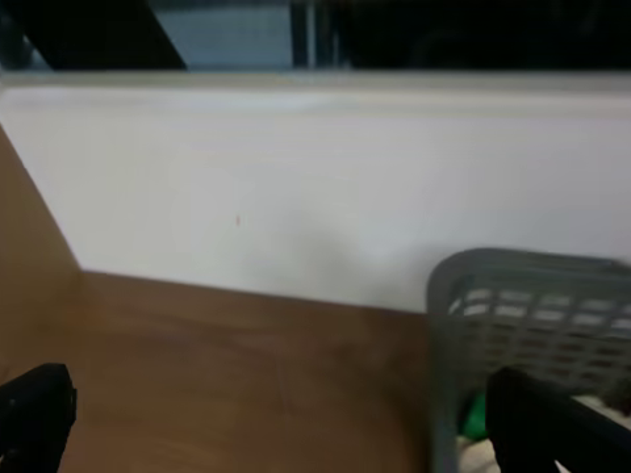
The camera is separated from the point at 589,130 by 488 mm.
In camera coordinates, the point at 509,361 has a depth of 513 mm.
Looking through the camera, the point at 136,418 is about 594 mm away.
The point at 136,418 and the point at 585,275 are 586 mm apart.
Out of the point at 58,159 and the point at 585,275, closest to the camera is the point at 585,275.
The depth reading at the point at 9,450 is 71 mm.
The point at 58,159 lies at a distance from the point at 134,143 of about 147 mm.
